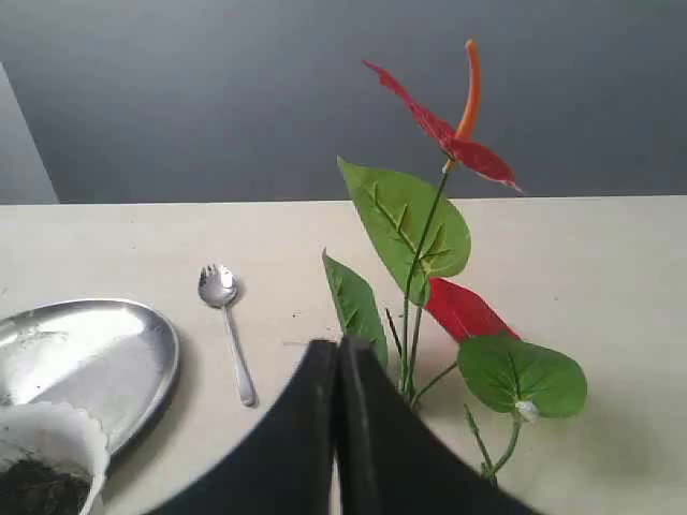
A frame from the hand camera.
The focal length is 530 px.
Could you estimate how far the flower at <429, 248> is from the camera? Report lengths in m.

The depth is 0.329m.

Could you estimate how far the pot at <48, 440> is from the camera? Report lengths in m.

0.288m.

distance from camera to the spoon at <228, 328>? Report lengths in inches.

Maybe 18.9in.

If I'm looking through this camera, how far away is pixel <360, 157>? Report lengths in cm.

90.4cm from the camera.

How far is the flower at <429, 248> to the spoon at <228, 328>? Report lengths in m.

The distance is about 0.232m.

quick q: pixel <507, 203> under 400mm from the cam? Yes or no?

No

